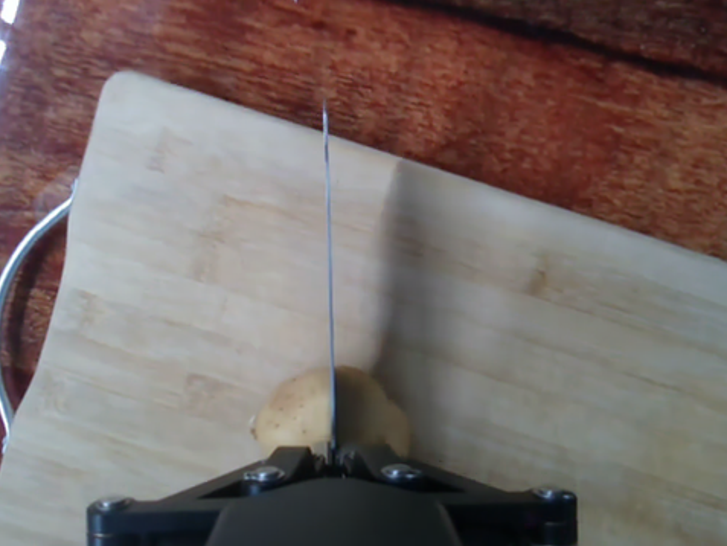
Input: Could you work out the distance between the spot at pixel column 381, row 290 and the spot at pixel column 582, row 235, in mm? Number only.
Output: 89
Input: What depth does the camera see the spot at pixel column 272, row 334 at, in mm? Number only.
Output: 305
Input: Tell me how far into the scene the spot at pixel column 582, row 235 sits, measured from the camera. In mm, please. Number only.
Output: 298
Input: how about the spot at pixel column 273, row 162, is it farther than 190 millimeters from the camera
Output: yes
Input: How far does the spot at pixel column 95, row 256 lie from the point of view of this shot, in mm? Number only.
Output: 302
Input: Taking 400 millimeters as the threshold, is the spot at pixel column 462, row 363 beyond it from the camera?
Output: no
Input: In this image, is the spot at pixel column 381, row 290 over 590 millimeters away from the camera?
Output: no
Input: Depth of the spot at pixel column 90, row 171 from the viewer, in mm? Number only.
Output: 298
